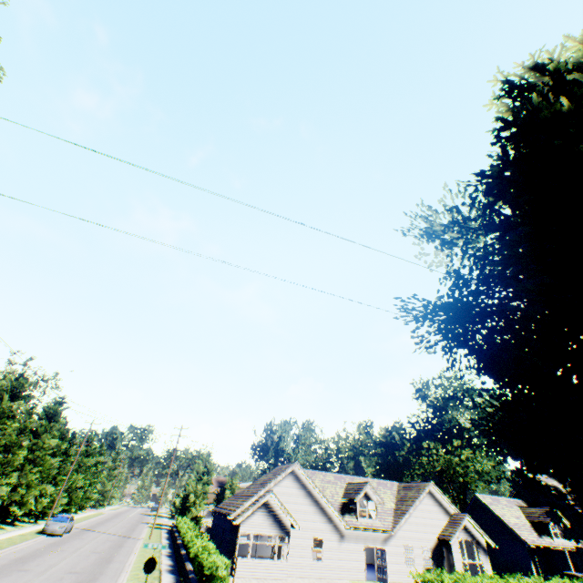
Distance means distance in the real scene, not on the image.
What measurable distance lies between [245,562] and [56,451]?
97.6 ft

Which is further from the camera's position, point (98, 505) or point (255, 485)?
point (98, 505)

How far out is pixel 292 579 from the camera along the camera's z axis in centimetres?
2188

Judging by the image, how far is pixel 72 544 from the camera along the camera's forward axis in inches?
1028

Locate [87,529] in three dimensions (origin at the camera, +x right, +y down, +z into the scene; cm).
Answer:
(-2501, 2927, 3581)

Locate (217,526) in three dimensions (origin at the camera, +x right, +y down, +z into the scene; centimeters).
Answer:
(-709, 2241, 2784)

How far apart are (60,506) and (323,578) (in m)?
41.4

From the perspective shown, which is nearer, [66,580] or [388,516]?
[66,580]

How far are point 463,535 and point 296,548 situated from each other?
1665cm

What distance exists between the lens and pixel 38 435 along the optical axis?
32094 millimetres

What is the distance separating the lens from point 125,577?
17.6m

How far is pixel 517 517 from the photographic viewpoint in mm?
34625

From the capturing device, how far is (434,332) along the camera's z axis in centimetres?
855

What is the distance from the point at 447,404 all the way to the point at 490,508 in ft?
121

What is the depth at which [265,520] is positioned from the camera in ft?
76.1

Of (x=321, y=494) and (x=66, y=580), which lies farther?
(x=321, y=494)

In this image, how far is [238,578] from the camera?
20453 millimetres

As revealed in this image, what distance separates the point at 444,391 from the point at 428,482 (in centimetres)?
4692

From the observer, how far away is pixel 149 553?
25203 mm

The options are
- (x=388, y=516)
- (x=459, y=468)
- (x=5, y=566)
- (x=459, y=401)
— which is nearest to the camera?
(x=5, y=566)

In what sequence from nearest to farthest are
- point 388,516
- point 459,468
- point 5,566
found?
point 5,566, point 388,516, point 459,468

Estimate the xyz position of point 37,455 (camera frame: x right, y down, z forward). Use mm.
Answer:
(-26653, 17179, 30625)

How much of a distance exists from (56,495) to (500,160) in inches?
2407
